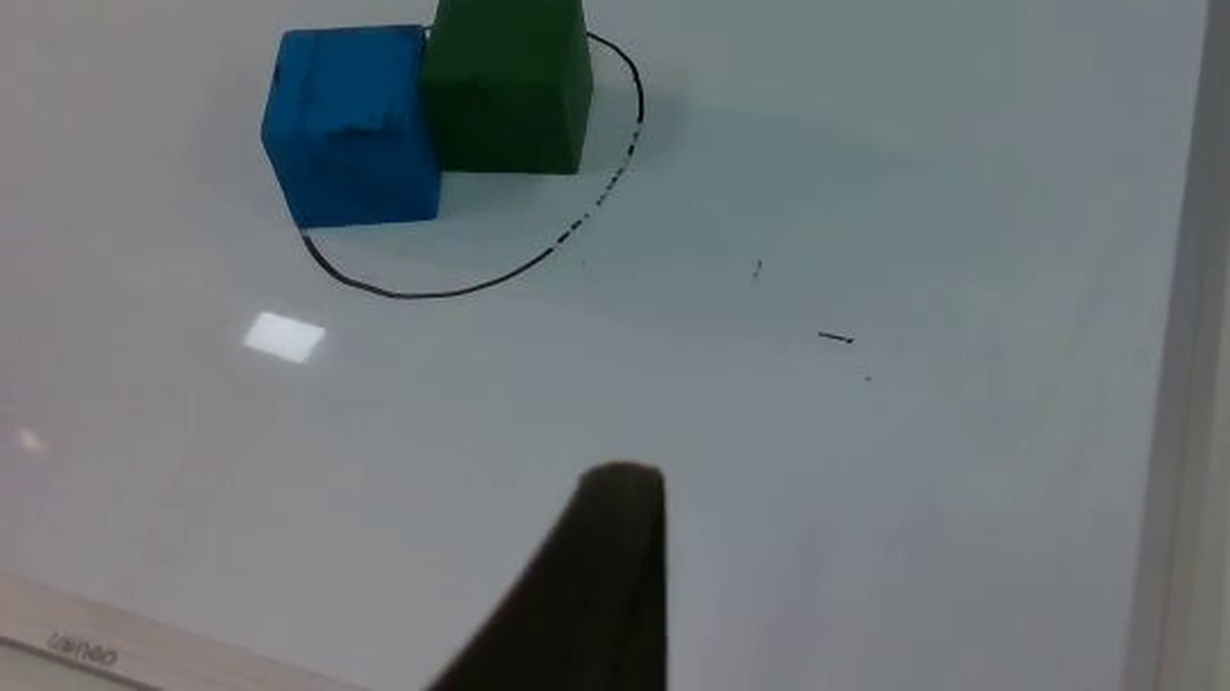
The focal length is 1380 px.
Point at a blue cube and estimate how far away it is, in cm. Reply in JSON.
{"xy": [346, 135], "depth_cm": 45.2}
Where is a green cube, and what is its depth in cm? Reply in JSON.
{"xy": [508, 55], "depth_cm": 47.1}
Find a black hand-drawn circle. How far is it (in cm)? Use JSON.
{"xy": [346, 280], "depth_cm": 47.5}
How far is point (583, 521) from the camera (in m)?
0.105
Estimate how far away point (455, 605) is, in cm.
39.7
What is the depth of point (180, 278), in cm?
47.8
